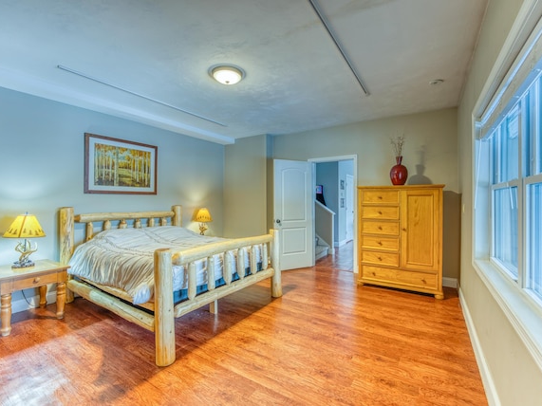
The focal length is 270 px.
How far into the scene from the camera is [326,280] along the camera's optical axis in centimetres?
399

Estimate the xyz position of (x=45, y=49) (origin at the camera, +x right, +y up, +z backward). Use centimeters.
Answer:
(-186, 127, -223)

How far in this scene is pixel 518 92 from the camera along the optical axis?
1.28 m

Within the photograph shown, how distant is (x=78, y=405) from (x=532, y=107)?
2903 mm

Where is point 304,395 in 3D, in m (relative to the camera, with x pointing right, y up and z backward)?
(0.21, -1.19, -1.65)

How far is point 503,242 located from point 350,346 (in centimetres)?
135

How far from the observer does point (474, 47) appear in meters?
2.14

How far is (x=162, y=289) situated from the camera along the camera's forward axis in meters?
2.00

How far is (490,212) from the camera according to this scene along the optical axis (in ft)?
6.72

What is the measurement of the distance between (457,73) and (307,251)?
3287 mm

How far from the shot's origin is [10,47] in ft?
7.31

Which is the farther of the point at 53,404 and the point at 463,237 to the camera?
the point at 463,237

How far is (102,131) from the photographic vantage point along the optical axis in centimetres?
355

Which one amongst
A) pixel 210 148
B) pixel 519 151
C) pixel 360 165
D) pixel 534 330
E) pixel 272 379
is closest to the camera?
pixel 534 330

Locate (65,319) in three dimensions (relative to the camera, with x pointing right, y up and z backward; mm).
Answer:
(-2095, -1184, -2755)

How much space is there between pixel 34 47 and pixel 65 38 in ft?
1.26

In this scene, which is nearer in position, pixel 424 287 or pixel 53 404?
pixel 53 404

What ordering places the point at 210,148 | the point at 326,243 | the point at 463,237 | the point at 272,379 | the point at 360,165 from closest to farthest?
the point at 272,379
the point at 463,237
the point at 360,165
the point at 210,148
the point at 326,243

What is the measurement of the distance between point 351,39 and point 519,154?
4.58 feet

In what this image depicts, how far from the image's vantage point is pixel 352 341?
2237 millimetres

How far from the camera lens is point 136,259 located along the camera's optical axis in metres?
2.48

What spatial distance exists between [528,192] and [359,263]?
100 inches
